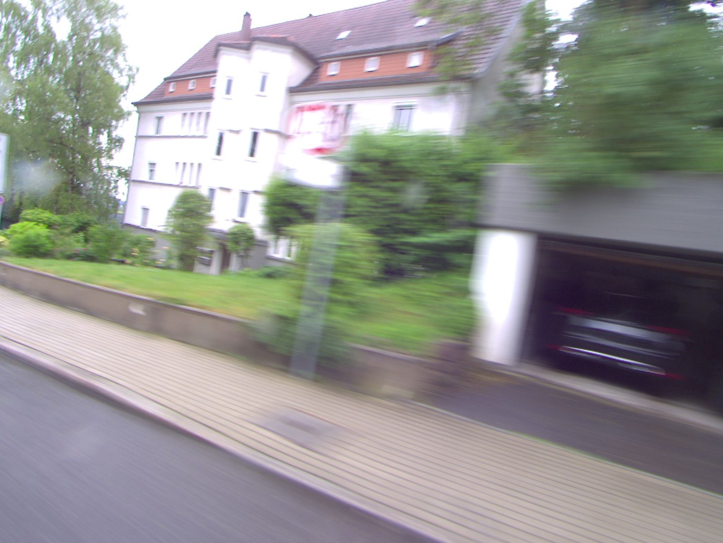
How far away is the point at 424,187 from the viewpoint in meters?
8.48

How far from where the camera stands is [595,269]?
10.8 m

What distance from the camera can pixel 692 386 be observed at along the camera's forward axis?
8240 mm

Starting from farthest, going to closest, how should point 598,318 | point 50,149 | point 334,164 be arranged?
point 50,149
point 598,318
point 334,164

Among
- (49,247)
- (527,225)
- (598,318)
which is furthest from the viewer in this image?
(49,247)

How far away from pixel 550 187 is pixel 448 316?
6.94 ft

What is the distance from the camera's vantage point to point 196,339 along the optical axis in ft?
21.9

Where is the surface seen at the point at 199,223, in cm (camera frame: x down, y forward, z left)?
(-129, 1269, 458)

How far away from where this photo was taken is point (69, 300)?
28.9ft

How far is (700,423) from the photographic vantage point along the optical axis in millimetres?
5358

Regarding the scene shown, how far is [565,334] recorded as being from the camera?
696 cm

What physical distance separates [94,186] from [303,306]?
102 ft

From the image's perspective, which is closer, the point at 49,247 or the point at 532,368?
the point at 532,368

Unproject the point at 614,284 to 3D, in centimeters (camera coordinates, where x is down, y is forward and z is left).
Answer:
(30, 1058, -603)

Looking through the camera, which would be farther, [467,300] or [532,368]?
[532,368]

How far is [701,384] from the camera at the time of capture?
8.60 metres

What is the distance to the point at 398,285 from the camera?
7.96 m

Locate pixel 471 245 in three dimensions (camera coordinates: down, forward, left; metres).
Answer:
(-0.42, 7.70, -1.90)

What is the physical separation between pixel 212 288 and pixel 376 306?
3.52 meters

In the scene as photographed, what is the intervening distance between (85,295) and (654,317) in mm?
9686

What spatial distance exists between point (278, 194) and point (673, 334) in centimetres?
888

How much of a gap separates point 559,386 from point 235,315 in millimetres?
4652
